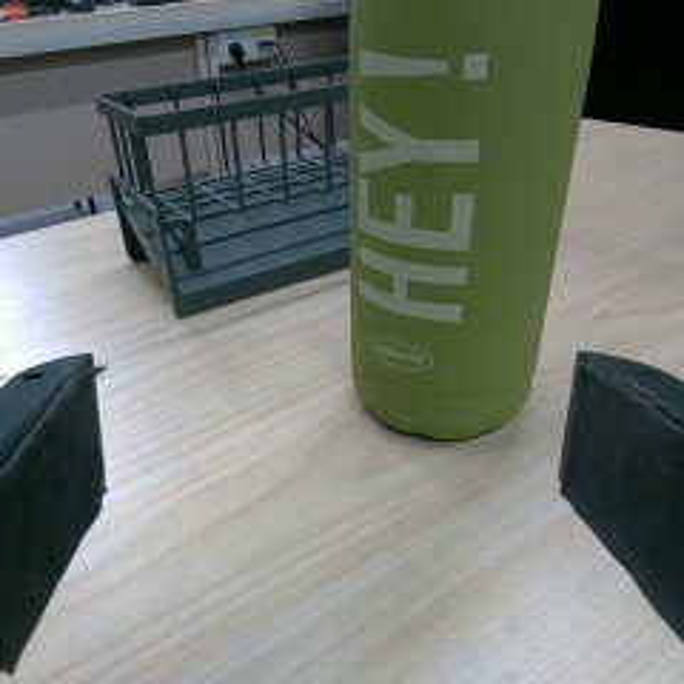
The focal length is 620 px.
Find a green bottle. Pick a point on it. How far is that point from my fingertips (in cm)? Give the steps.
Where the fingertips would meet: pixel (337, 383), depth ≈ 11.4 cm
Green bottle: pixel (471, 66), depth ≈ 16.0 cm
Forward = object depth - fingertip depth = 16.0 - 11.4 = 4.6 cm
Right of the fingertips ≈ 3.9 cm
Down from the fingertips ≈ -7.9 cm
Straight-line distance = sqrt(forward^2 + right^2 + down^2) = sqrt(4.6^2 + 3.9^2 + (-7.9)^2) = 9.9 cm
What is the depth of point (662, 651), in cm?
15.7
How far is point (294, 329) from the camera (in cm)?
31.5
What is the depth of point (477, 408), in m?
0.22
